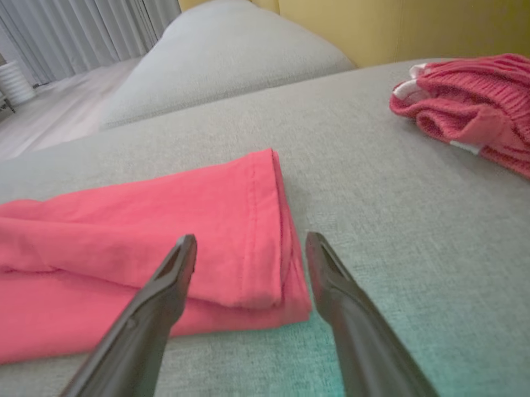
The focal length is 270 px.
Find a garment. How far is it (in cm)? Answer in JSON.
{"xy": [510, 108], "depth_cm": 14.6}
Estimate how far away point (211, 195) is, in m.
0.175
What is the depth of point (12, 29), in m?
2.733
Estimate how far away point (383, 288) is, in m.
0.127
